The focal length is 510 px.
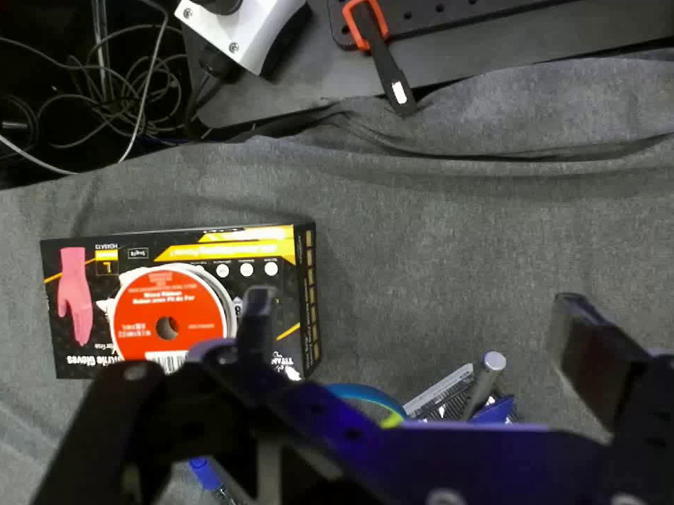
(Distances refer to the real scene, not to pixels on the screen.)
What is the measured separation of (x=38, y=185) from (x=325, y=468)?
54.6 cm

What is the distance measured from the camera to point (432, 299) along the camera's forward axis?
0.45 meters

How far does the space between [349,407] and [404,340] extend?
1.225ft

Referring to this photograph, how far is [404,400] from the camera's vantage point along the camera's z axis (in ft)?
1.52

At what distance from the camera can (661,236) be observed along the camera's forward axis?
16.02 inches

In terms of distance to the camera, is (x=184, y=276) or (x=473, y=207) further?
(x=473, y=207)

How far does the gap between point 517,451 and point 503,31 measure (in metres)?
0.40

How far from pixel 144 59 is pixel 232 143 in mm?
947

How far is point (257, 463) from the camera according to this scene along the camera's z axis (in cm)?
9.8

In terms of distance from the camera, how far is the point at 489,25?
41.9 centimetres

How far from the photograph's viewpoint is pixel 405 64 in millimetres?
435

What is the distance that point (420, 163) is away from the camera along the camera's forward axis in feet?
1.43

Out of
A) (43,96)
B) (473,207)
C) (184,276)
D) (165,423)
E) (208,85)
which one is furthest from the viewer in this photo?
(43,96)

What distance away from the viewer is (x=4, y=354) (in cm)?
54.5

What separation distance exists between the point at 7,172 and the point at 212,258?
48.88 inches

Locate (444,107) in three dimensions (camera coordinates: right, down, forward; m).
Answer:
(0.088, -0.119, 0.427)

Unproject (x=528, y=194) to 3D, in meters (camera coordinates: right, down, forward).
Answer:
(0.155, -0.047, 0.424)

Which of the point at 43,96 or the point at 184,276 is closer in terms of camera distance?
the point at 184,276

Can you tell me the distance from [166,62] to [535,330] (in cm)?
111.4

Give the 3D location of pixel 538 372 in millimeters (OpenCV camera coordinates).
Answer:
(169, 101, 438)

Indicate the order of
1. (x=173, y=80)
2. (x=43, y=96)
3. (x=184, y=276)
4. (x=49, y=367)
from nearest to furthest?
(x=184, y=276), (x=49, y=367), (x=173, y=80), (x=43, y=96)

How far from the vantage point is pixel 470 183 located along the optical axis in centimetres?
43.2

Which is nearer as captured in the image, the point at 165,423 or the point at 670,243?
the point at 165,423
